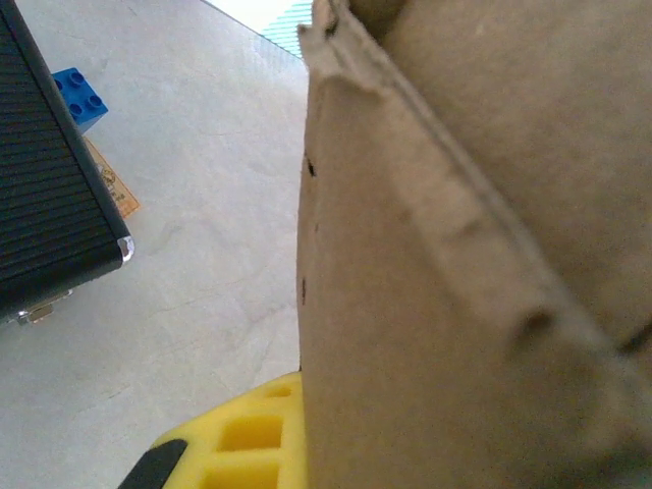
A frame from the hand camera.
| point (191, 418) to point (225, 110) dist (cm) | 29.4 |
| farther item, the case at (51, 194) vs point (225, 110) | point (225, 110) |
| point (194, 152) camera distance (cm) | 36.7 |
